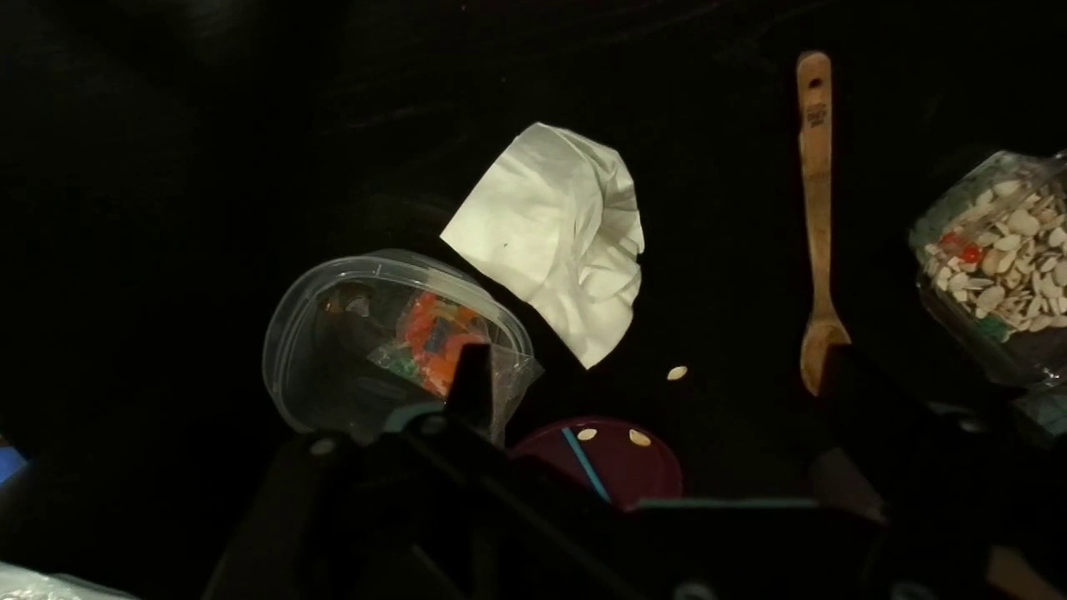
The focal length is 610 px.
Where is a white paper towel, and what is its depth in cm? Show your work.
Position in the image: (543, 227)
Endpoints: (494, 164), (637, 291)
Apparent span = sqrt((637 - 494)^2 + (291 - 164)^2) = 191 px
Physical span: about 14.0 cm
Depth = focal length * physical span / apparent span = 610 * 14.0 / 191 = 44.7 cm
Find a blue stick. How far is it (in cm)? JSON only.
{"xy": [568, 434], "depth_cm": 55.2}
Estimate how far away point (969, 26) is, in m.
0.40
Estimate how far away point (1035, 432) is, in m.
0.55
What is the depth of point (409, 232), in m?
0.45
